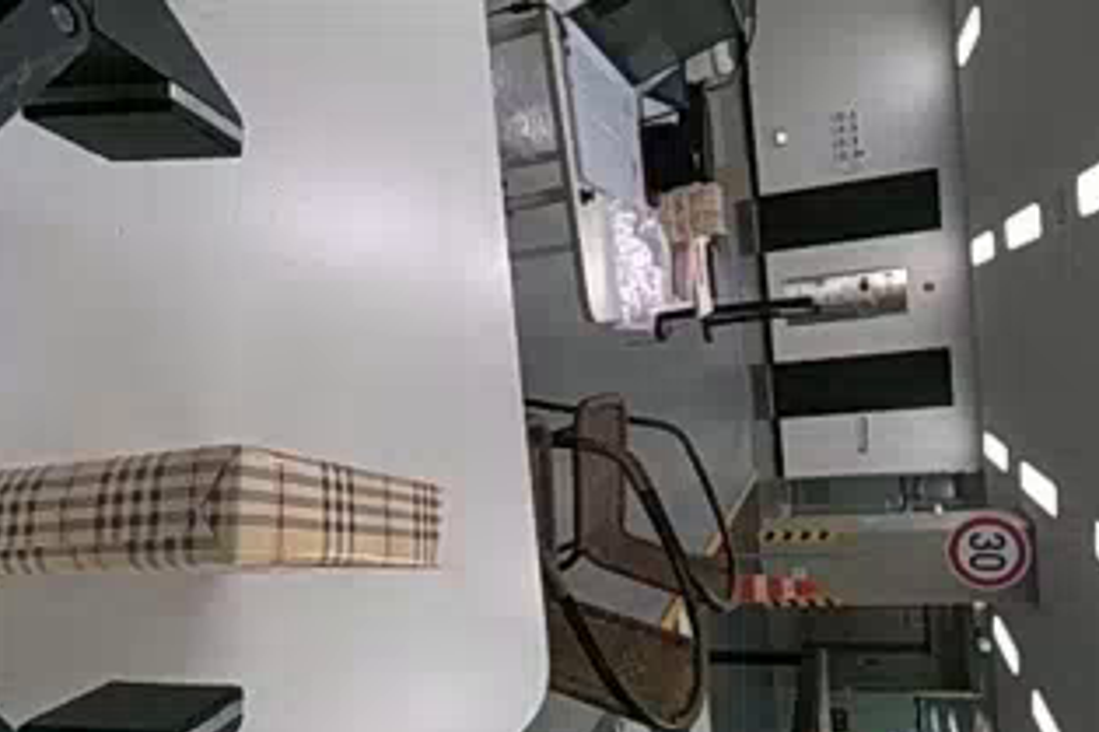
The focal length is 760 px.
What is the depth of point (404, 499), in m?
0.260
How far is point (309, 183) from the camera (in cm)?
39.7
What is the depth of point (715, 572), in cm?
201.0
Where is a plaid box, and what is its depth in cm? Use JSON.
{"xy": [208, 509], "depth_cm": 18.9}
